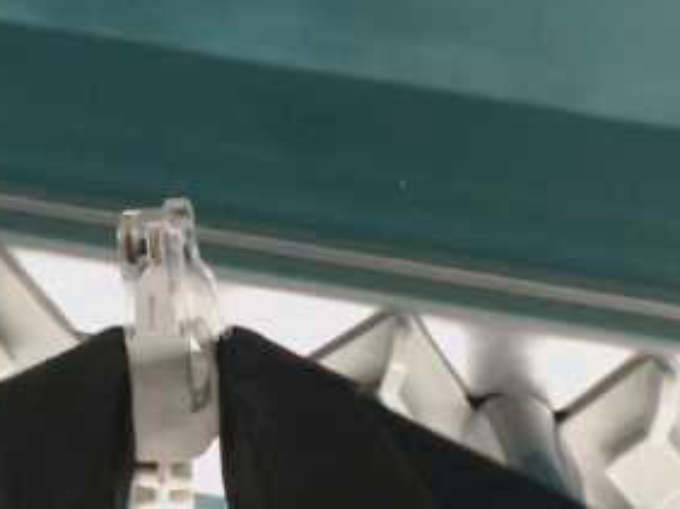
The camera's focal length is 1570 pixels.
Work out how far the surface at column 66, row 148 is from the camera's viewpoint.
Somewhere near 211 millimeters.
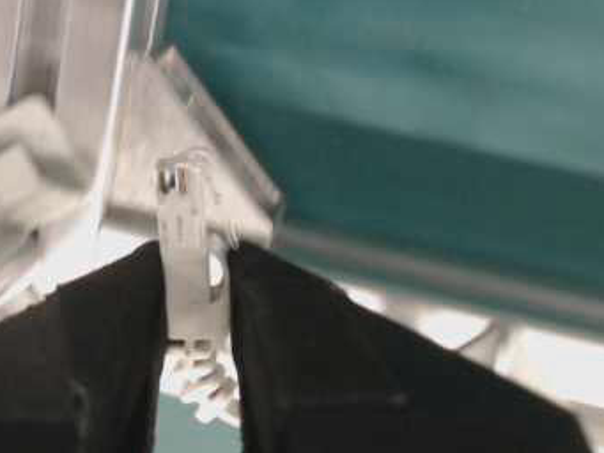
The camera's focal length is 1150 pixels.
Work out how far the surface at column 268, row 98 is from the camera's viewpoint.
Somewhere near 213 millimeters.
